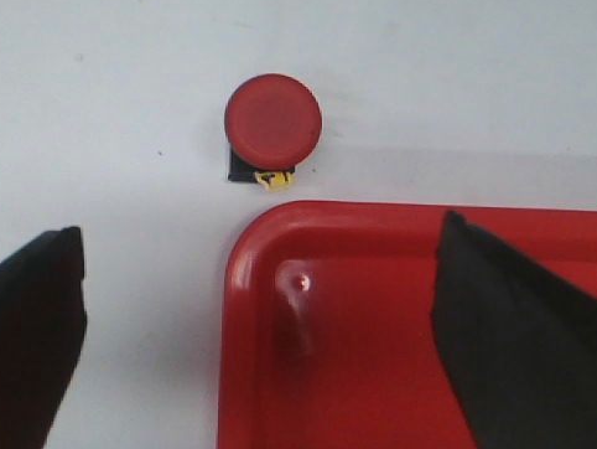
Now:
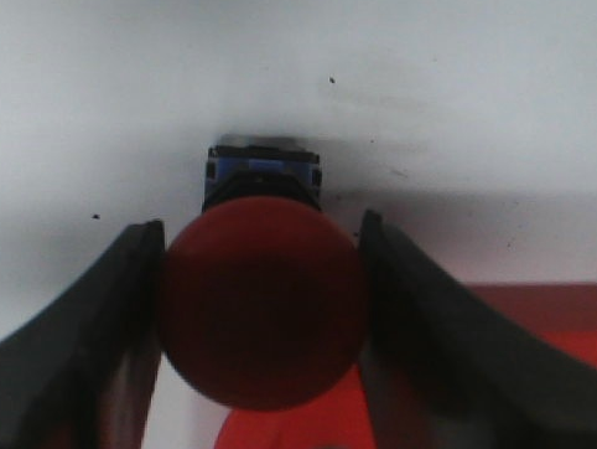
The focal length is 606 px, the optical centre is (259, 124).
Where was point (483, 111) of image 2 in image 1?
[383, 101]
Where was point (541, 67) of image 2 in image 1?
[415, 77]
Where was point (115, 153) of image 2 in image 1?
[171, 120]
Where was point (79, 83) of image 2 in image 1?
[154, 82]
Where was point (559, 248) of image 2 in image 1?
[441, 184]
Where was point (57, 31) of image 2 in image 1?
[143, 56]
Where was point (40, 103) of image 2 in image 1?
[132, 92]
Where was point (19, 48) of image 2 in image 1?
[123, 64]
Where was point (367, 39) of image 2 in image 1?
[311, 61]
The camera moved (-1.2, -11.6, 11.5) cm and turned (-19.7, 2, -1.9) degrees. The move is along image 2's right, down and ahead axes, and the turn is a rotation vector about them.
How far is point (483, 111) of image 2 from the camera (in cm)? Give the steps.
Match in image 1: (383, 101)
Lens distortion: small
Corrected for the turn = (383, 101) rotated by (19.7, -2, 1.9) degrees = (374, -114)
Shift in y = -114 - 111 = -225 px
Pixels from centre = -114 - 124 = -238 px
Depth = (focal length × move down - pixels from centre × move ahead) / shift = (606 × (-11.6) - (-238) × 11.5) / (-225) = (-7029.6 - (-2737)) / (-225) = -4292.6 / (-225) = 19.1 cm
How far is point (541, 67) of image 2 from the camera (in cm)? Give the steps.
Match in image 1: (415, 77)
Lens distortion: small
Corrected for the turn = (415, 77) rotated by (19.7, -2, 1.9) degrees = (411, -140)
Shift in y = -140 - 67 = -207 px
Pixels from centre = -140 - 124 = -264 px
Depth = (focal length × move down - pixels from centre × move ahead) / shift = (606 × (-11.6) - (-264) × 11.5) / (-207) = (-7029.6 - (-3036)) / (-207) = -3993.6 / (-207) = 19.3 cm
